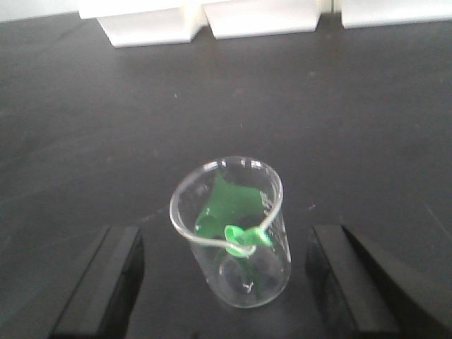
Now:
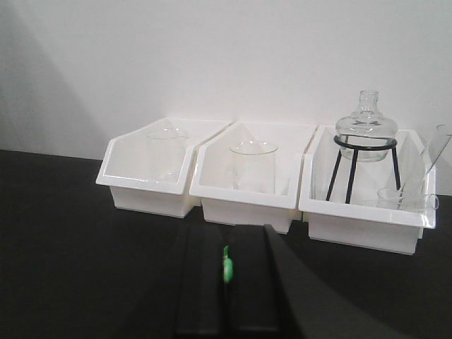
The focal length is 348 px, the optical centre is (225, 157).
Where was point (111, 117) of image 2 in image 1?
out of view
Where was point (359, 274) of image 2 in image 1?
[411, 49]
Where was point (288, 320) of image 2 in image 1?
on the gripper
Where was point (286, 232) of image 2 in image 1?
[314, 27]
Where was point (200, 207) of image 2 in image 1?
[208, 26]
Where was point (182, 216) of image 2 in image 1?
[188, 39]
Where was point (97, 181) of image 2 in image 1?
[82, 16]
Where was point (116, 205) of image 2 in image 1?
[113, 45]
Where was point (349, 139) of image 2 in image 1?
out of view
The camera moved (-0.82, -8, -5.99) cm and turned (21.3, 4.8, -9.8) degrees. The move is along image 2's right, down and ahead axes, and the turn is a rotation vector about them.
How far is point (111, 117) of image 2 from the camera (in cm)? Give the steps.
Match in image 1: out of view, so can't triangulate
Estimated depth ≈ 78.4 cm
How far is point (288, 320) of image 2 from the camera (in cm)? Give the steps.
Match in image 1: it moves with the camera, so can't triangulate
Estimated depth ≈ 7.0 cm
